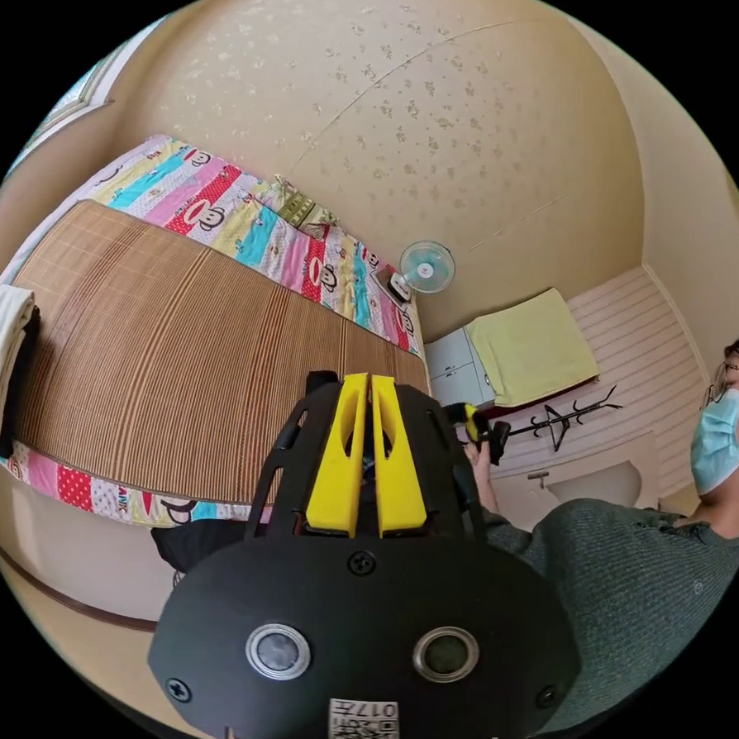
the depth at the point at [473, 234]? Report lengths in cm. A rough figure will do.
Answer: 147 cm
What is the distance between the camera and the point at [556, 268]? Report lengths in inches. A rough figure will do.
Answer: 65 in
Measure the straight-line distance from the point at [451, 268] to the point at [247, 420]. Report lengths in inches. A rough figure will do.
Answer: 55 in
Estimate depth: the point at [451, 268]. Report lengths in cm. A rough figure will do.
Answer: 135 cm
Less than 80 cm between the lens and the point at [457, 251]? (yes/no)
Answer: no
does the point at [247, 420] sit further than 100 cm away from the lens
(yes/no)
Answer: no
